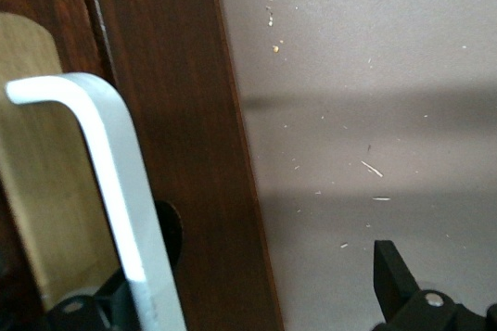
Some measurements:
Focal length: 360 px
Give me the side offset to the white handle at pixel (95, 103), measured from the fingertips. (in cm) 4.8 cm to the left
Seen from my wrist camera, is the white handle at pixel (95, 103) above or below my line, and how far (cm)? 7.2 cm up
